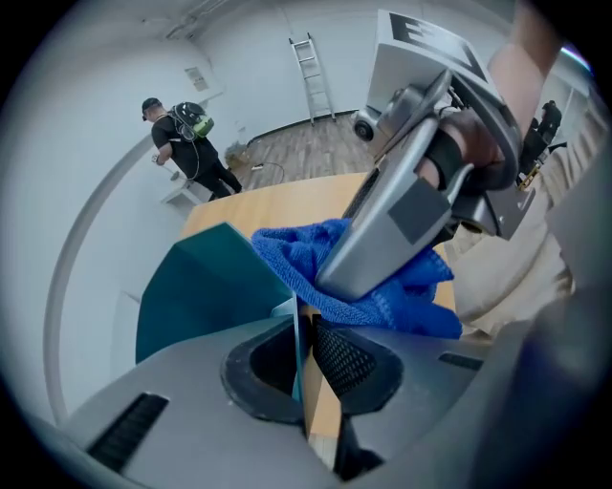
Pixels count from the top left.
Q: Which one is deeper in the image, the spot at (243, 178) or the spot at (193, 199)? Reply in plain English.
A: The more distant is the spot at (243, 178).
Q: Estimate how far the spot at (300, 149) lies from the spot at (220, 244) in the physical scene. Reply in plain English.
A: It's about 2.74 meters.
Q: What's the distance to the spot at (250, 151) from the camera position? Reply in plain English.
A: Around 2.94 meters.
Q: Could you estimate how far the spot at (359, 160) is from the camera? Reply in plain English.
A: 1.77 meters from the camera.
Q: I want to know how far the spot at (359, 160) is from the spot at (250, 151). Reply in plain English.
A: I'd say 2.59 meters.
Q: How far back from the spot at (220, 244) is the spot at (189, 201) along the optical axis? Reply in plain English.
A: by 1.62 meters
